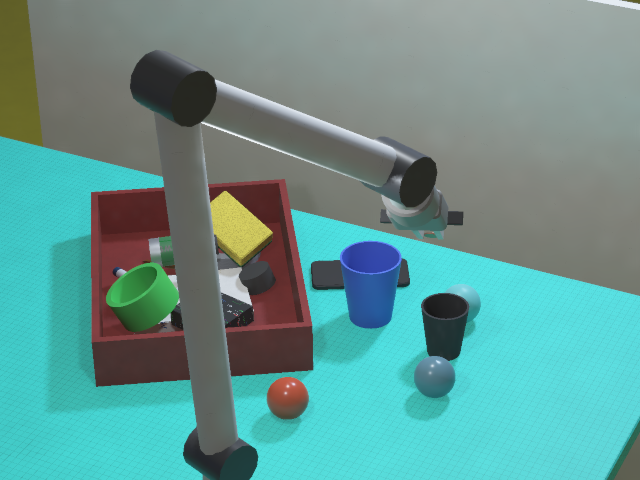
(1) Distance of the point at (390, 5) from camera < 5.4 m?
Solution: yes
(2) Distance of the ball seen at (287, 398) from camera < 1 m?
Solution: no
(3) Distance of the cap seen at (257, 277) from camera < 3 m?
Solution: yes
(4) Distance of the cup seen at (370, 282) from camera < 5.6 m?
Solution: yes
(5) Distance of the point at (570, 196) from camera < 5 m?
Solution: yes
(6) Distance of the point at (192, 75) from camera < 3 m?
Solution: yes
